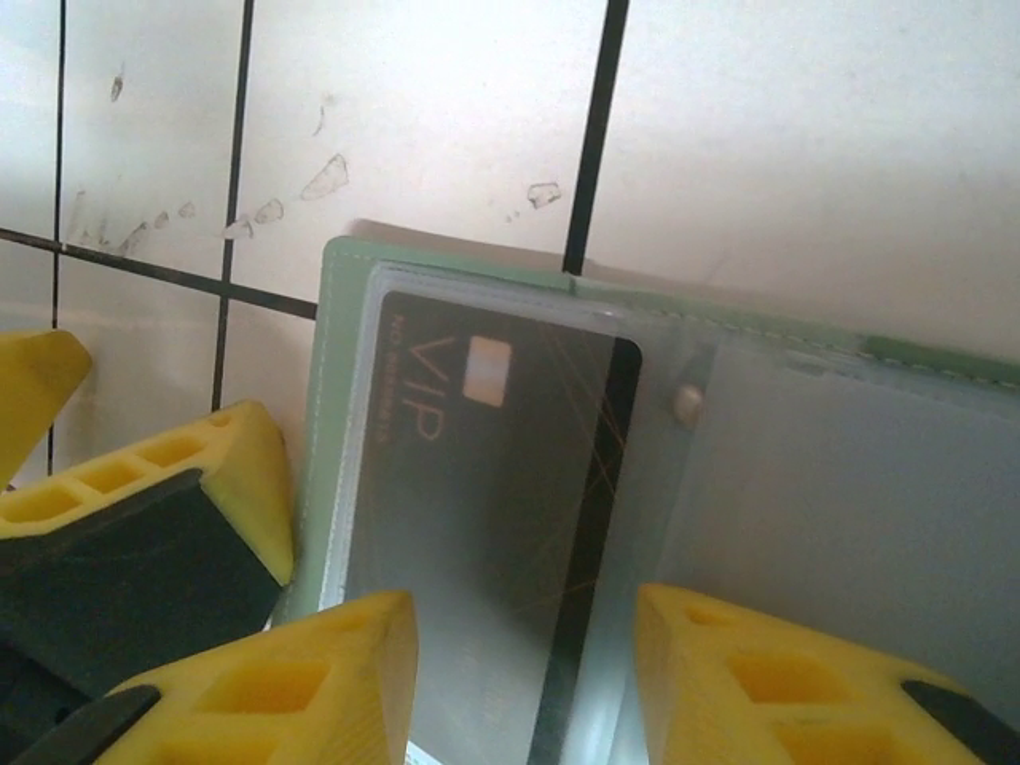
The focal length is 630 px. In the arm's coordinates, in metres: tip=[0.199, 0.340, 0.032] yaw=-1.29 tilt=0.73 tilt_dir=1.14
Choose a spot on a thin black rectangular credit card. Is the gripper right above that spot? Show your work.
Thin black rectangular credit card: at (498, 421)
Where the gripper would land: (571, 593)
Gap right in the image ≈ -0.014 m
Gap up in the image ≈ 0.028 m
Image right, in the arm's axes = (cos(yaw), sin(yaw)) = (cos(-1.29), sin(-1.29)) = (0.277, -0.961)
Image up, in the arm's axes = (-sin(yaw), cos(yaw)) = (0.961, 0.277)
Move = gap right · image right + gap up · image up = -0.014 · (0.277, -0.961) + 0.028 · (0.961, 0.277) = (0.023, 0.021) m
Target = tip + move = (0.199, 0.340) + (0.023, 0.021) = (0.222, 0.361) m
Distance to move = √(0.023² + 0.021²) = 0.031 m
Lined up (within 0.02 m)? 0.031 ≥ 0.02, so no
